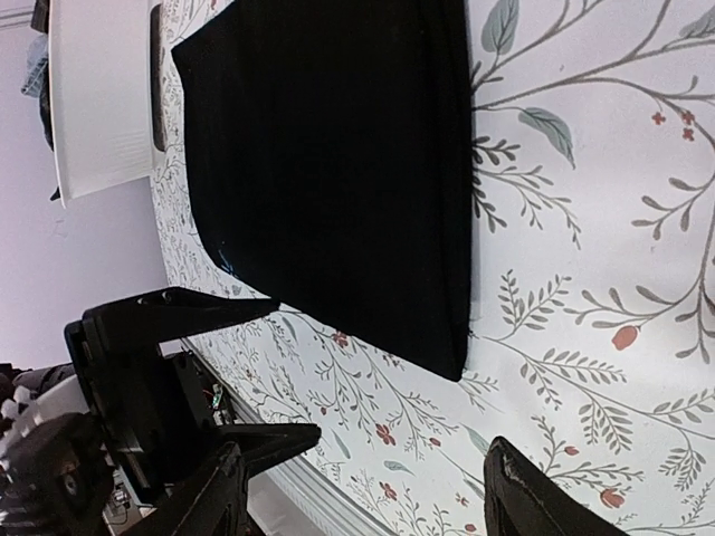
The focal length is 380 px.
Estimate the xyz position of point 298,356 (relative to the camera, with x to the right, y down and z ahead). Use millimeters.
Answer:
(-51, 76, 310)

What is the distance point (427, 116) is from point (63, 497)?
199mm

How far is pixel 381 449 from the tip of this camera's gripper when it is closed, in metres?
0.176

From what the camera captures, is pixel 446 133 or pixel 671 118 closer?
pixel 671 118

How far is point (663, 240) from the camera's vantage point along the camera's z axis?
0.094 metres

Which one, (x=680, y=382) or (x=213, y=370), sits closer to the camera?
(x=680, y=382)

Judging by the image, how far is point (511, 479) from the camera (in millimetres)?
72

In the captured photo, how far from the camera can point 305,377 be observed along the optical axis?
31.2cm

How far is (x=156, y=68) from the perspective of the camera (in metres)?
0.473

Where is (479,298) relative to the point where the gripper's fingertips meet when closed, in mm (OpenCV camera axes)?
(50, -38, 65)

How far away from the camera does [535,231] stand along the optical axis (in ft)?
0.428

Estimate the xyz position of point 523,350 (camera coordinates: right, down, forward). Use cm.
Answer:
(6.8, 3.5, 14.6)

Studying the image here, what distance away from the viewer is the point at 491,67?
4.90 inches

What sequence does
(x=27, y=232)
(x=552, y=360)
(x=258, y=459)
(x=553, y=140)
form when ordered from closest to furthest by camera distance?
1. (x=553, y=140)
2. (x=552, y=360)
3. (x=258, y=459)
4. (x=27, y=232)

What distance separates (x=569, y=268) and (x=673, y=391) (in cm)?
6.1

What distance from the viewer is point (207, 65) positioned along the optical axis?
0.908 feet

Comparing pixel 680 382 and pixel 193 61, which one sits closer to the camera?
pixel 680 382

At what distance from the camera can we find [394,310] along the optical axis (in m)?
0.189

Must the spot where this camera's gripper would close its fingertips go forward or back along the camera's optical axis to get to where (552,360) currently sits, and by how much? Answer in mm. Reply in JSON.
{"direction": "forward", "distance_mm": 43}

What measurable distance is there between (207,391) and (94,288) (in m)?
0.335

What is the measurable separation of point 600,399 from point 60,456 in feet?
0.680

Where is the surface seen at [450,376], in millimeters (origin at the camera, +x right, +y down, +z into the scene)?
(44, 54, 176)

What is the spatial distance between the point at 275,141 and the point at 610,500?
0.265 meters

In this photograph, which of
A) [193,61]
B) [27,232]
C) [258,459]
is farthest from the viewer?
[27,232]

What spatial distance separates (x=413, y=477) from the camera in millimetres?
230

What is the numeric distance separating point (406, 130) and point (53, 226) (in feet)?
2.479

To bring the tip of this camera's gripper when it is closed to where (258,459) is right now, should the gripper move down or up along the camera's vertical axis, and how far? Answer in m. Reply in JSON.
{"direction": "down", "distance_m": 0.041}
